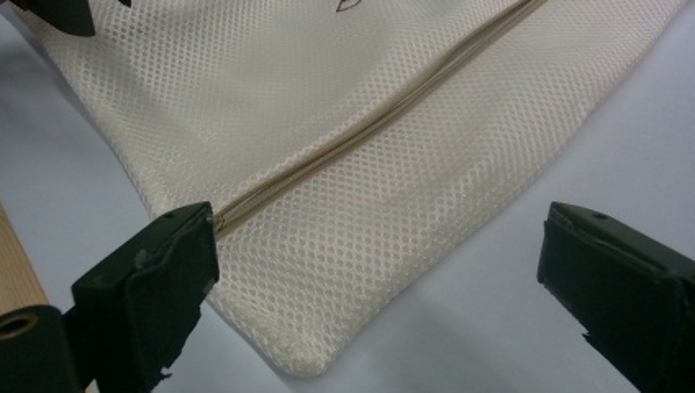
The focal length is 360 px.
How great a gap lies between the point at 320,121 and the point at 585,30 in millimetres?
171

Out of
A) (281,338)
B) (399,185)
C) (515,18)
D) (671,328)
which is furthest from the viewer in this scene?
(515,18)

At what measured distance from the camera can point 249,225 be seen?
15.0 centimetres

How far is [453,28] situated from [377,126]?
0.088 meters

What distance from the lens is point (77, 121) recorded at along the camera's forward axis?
0.209 m

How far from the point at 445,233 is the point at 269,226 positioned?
73 millimetres

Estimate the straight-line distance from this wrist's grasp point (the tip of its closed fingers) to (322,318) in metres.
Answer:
0.047

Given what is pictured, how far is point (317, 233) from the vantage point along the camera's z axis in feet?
0.486

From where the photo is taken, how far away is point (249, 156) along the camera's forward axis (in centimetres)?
17.5

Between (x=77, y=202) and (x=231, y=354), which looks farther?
(x=77, y=202)

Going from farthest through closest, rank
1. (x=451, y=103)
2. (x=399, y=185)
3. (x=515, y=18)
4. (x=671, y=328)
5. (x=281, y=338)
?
(x=515, y=18)
(x=451, y=103)
(x=399, y=185)
(x=281, y=338)
(x=671, y=328)

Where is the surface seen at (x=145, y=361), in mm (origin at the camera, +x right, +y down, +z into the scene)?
(-34, 28, 60)

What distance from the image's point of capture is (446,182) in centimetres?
15.7

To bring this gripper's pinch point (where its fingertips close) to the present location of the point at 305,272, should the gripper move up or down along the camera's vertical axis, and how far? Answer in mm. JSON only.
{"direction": "down", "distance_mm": 24}

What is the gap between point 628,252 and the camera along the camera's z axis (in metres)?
0.068

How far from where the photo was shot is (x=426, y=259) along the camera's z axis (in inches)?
5.61

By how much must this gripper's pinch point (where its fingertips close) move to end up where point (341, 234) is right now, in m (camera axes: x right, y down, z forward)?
(-0.011, 0.010, 0.035)

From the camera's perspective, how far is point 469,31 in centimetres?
20.8

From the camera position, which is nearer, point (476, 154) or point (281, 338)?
point (281, 338)

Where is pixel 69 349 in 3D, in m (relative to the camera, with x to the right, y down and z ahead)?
(-0.040, 0.022, 0.051)

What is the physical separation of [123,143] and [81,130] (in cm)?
4.2

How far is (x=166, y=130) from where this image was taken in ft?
0.640

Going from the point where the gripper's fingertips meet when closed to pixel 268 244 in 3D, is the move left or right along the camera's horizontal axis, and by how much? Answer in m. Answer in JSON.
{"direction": "left", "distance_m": 0.041}

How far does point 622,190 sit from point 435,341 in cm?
11.2

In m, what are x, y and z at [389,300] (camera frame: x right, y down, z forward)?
(0.016, 0.040, 0.137)

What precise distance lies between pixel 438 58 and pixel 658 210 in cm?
12.7

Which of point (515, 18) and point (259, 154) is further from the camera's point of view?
point (515, 18)
